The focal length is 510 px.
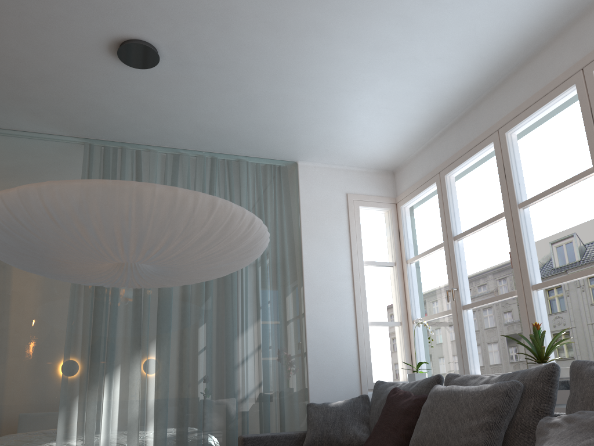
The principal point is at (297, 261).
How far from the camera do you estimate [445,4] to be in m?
2.76

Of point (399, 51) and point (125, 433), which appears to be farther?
point (125, 433)

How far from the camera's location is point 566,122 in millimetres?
24949

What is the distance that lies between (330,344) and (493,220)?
62.1 inches

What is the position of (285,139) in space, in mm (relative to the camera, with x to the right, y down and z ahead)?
(-95, -977, 4114)

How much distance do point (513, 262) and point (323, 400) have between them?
5.77 feet

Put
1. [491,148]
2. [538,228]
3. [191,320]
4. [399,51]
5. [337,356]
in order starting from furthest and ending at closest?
[491,148], [538,228], [337,356], [191,320], [399,51]

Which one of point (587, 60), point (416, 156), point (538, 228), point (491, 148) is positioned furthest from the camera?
point (491, 148)

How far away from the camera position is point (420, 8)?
2779 mm

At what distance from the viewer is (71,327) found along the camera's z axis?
3.57 m

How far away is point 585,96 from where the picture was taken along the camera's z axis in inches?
111

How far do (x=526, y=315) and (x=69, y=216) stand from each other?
8.58ft

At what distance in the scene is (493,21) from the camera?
9.53ft

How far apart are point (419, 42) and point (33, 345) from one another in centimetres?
315

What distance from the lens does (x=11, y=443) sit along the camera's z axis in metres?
3.28

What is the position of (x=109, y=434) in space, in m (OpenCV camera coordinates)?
(-1.27, 1.17, 3.48)

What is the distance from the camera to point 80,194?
2008mm

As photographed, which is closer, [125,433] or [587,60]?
[587,60]

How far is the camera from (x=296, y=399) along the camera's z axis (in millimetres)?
3954

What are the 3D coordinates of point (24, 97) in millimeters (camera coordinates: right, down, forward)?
(-1813, -1091, 3408)

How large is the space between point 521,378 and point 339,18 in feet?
6.87

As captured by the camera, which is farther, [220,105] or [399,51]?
[220,105]

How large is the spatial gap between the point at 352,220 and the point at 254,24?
81.2 inches
